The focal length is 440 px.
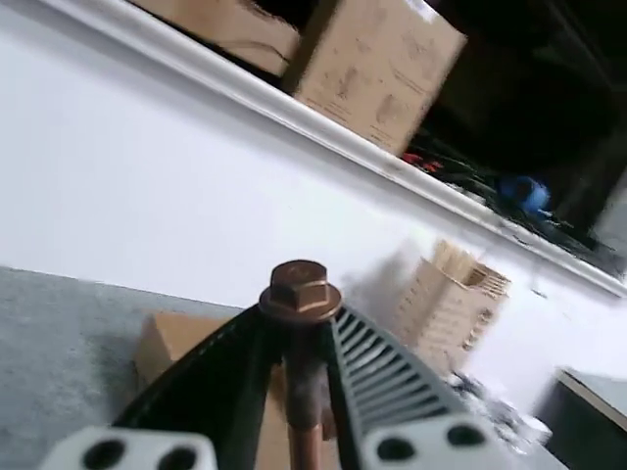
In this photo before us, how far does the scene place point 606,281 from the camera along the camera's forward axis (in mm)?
1088

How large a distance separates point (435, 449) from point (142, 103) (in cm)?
43.1

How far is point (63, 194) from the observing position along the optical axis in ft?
1.416

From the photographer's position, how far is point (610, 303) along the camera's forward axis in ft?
3.869

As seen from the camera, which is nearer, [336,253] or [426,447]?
[426,447]

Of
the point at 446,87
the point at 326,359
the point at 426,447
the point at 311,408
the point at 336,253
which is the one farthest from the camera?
the point at 446,87

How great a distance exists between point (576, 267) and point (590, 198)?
27.9 centimetres

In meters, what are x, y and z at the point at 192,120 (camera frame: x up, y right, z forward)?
(0.119, -0.125, 0.458)

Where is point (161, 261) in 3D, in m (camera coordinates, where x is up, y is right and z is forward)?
(-0.031, -0.176, 0.514)

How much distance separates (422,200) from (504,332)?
1.550 feet

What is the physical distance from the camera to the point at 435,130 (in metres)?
0.855

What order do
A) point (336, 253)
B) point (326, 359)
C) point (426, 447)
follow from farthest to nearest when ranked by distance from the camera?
1. point (336, 253)
2. point (326, 359)
3. point (426, 447)

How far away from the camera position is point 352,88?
1.850 feet

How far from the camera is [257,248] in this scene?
56.9 cm

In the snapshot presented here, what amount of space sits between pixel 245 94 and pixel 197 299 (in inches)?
10.33

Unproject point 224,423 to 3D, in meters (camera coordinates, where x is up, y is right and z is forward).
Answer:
(-0.035, -0.016, 0.083)

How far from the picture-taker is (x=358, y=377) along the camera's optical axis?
0.095 m

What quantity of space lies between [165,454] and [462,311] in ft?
2.185

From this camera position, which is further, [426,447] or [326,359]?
[326,359]

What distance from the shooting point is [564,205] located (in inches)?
43.84

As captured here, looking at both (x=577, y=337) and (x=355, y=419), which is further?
(x=577, y=337)

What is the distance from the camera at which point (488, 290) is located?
69.7cm
